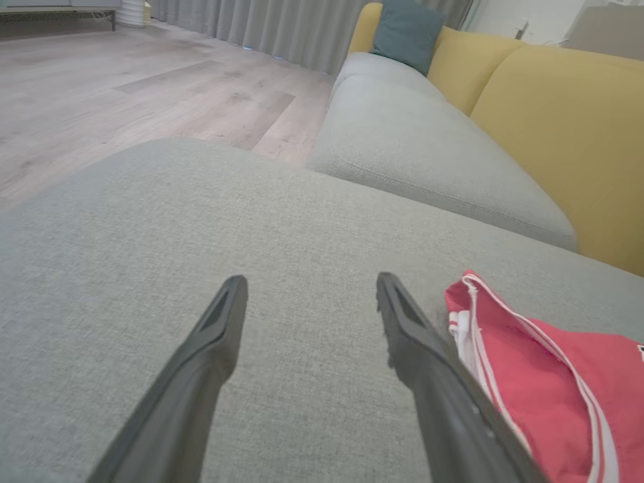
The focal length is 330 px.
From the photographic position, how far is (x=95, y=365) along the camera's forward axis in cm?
16.5

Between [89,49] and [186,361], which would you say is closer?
[186,361]

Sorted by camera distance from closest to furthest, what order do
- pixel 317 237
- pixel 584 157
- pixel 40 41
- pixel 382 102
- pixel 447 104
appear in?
pixel 317 237, pixel 584 157, pixel 382 102, pixel 447 104, pixel 40 41

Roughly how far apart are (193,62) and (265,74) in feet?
1.80

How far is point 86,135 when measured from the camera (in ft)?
3.58

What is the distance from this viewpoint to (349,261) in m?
0.28

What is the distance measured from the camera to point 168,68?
6.651ft

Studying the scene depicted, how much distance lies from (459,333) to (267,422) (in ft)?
0.46

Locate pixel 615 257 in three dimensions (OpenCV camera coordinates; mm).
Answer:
(577, 31, 644)

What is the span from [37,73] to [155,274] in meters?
1.85

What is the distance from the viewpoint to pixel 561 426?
18.0 centimetres

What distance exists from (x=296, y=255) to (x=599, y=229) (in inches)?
28.46

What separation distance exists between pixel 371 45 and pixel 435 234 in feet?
8.49

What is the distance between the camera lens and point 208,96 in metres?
1.78

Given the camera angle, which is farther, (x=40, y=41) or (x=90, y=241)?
(x=40, y=41)

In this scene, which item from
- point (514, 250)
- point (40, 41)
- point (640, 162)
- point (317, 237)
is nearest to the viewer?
point (317, 237)

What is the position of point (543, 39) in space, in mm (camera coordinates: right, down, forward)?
(1149, -1050, 1732)

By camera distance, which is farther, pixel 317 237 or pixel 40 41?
pixel 40 41

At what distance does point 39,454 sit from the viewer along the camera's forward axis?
0.13m

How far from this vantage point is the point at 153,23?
10.453 ft

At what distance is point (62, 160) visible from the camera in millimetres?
939

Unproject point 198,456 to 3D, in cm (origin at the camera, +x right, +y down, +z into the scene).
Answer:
(-2.5, 4.3, 6.2)

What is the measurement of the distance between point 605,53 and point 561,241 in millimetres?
1121
